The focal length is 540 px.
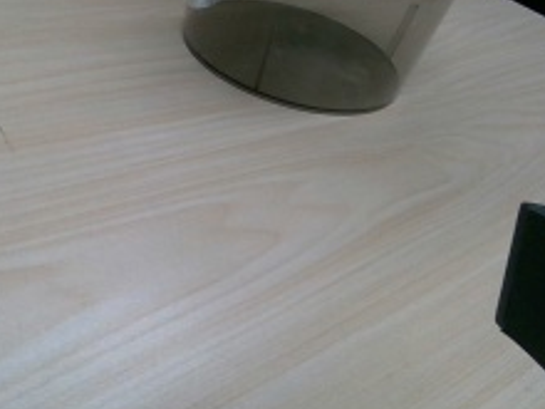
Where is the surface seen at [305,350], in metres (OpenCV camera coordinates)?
(0.010, 0.048, 0.184)

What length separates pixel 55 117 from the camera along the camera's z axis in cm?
23.3

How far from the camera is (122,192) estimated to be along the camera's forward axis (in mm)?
211

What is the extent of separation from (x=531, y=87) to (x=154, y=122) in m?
0.288

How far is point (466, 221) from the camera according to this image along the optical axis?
0.865 feet

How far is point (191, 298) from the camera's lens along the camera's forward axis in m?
0.185

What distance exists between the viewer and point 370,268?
0.726 ft

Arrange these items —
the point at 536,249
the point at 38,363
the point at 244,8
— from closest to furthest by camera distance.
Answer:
the point at 536,249, the point at 38,363, the point at 244,8

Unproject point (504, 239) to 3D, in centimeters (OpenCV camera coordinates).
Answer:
(10.3, 1.5, 26.2)

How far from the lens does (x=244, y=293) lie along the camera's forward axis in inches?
7.59

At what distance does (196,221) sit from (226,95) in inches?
3.94

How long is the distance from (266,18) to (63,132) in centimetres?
11.5

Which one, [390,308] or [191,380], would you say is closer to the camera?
[191,380]

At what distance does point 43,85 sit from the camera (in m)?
0.248

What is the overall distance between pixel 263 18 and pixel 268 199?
0.096 metres

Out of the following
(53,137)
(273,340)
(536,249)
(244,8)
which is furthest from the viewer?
(244,8)

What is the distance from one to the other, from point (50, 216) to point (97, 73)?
0.107 meters

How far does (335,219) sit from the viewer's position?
0.782ft

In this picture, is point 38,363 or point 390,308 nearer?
point 38,363

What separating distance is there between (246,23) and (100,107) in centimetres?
8.6

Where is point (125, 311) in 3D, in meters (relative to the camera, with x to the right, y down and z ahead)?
(-0.048, 0.035, 0.172)

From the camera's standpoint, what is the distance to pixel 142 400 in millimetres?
153
